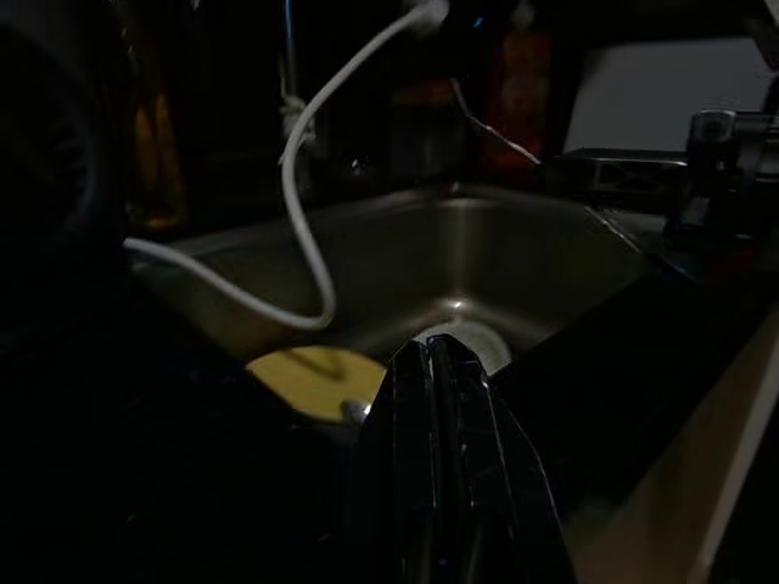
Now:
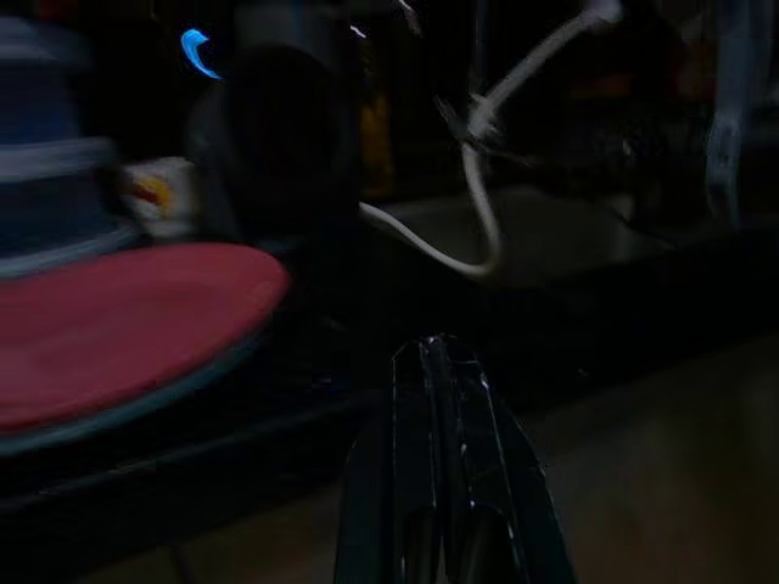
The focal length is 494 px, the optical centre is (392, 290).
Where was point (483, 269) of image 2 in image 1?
[318, 323]
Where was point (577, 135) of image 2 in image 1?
[408, 146]
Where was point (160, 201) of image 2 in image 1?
out of view
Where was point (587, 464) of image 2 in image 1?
out of view
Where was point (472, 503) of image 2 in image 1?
on the gripper
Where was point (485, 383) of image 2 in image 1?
on the gripper
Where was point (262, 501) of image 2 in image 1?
out of view
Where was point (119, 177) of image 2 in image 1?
out of view
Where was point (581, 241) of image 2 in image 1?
[421, 266]
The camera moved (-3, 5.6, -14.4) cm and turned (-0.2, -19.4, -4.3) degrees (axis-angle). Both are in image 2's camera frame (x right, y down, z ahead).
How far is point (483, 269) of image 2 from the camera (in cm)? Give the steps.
Match in image 1: (318, 323)
Lens distortion: small
With the camera's turn undone = (318, 323) rotated by (0.2, 19.4, 4.3) degrees = (485, 322)
Shift in y = 322 − 269 = 53 px
Pixels from centre = 322 − 290 = 32 px
Depth = (focal length × move down − pixels from centre × move ahead) ÷ shift = (494 × 5.6 − 32 × (-14.4)) ÷ 53 = (2766.4 − (-460.8)) ÷ 53 = 3227.2 ÷ 53 = 60.9 cm
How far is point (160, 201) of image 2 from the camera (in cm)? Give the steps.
Match in image 1: out of view, so can't triangulate
Depth ≈ 55.4 cm
